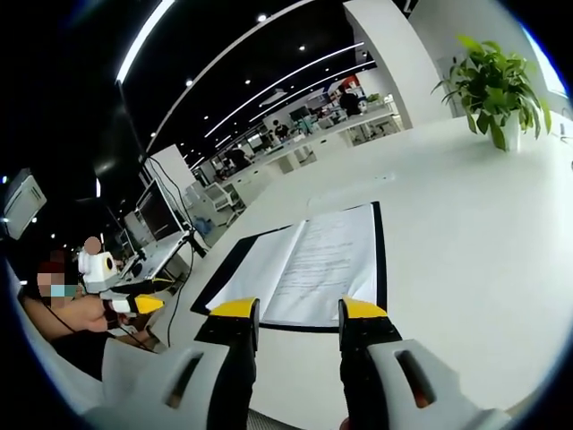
Query: Check whether the distance from the camera to the point at (437, 104) is below 400 cm. Write 1 for yes and 0 for no.
Result: 1
Query: What's the camera depth reading for the point at (423, 192)?
Result: 36 cm
Query: How far away from the viewer does the point at (321, 74) sit?
Result: 504 cm
